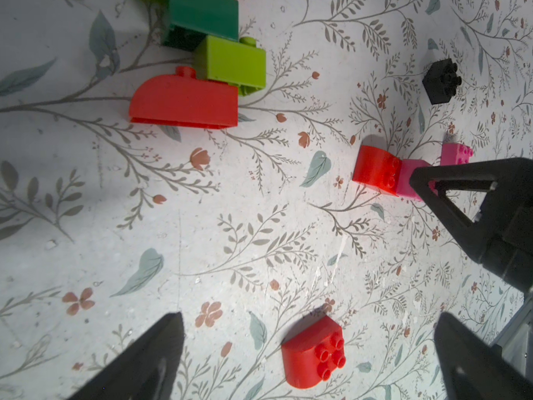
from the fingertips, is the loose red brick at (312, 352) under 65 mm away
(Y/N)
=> N
